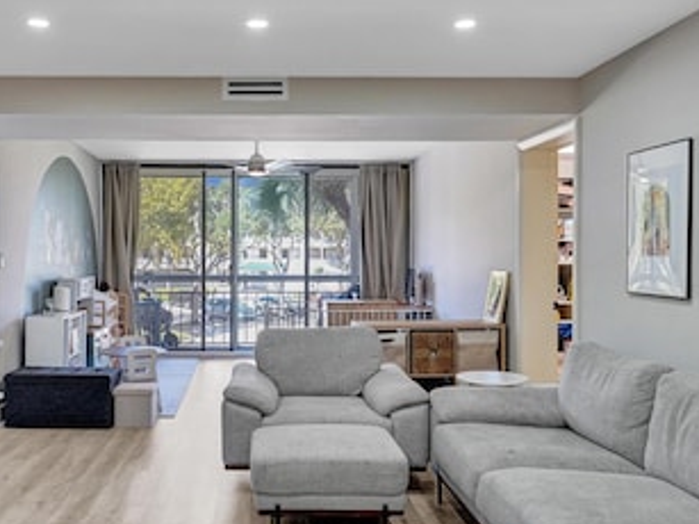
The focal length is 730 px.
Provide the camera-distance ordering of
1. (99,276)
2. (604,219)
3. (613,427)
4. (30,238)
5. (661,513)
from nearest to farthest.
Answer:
(661,513), (613,427), (604,219), (30,238), (99,276)

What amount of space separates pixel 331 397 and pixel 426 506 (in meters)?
0.96

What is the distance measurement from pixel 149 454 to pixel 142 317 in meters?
5.06

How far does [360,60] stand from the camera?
14.4 ft

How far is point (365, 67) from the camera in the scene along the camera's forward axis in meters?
4.54

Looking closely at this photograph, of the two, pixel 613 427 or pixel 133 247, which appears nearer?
pixel 613 427

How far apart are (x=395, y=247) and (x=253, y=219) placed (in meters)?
1.98

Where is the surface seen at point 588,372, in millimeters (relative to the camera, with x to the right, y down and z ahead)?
(1209, 567, 3996)

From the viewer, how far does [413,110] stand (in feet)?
16.0

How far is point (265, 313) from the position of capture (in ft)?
33.2

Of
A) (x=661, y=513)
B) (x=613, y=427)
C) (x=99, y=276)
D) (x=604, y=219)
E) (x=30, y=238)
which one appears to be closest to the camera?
(x=661, y=513)

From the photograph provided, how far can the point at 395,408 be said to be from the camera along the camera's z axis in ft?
13.9

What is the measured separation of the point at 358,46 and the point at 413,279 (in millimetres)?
6124

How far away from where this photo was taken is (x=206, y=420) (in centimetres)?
610

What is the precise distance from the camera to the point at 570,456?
11.4ft

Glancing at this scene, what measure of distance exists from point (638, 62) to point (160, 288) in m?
7.14

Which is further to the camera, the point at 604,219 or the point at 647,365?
the point at 604,219

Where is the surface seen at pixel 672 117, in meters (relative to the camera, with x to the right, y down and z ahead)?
(1.61, -0.74, 3.94)

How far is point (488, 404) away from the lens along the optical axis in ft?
13.5

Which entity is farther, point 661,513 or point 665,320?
point 665,320

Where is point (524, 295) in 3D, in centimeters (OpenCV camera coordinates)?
(134, 25, 597)

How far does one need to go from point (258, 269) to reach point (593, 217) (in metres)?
5.90

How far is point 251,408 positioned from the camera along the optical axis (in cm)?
421
